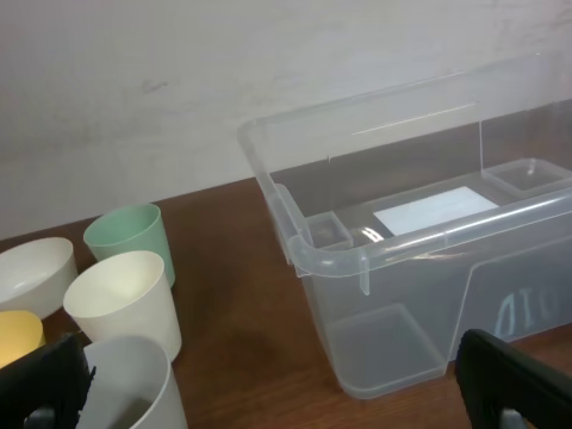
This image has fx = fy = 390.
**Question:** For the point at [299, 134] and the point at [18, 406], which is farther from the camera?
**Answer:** The point at [299, 134].

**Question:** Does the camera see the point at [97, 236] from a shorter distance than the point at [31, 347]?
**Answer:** No.

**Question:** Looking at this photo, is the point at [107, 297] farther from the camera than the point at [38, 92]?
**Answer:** No.

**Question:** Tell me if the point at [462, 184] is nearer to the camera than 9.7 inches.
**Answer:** No.

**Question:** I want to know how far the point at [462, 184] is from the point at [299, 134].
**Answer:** 8.8 inches.

